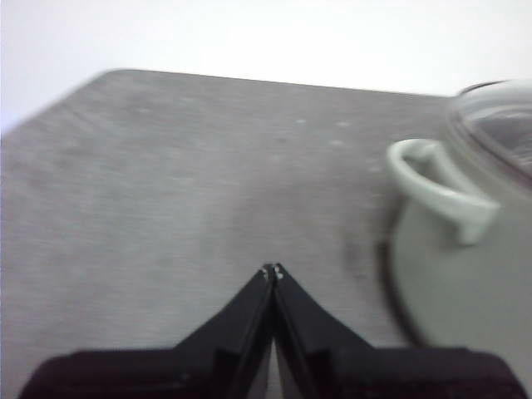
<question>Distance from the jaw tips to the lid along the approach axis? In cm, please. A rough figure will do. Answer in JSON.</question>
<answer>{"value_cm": 17}</answer>
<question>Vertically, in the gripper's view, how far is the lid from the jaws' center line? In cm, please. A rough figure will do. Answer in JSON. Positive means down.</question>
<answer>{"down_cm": -3}</answer>
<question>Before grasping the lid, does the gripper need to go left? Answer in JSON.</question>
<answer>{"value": false}</answer>
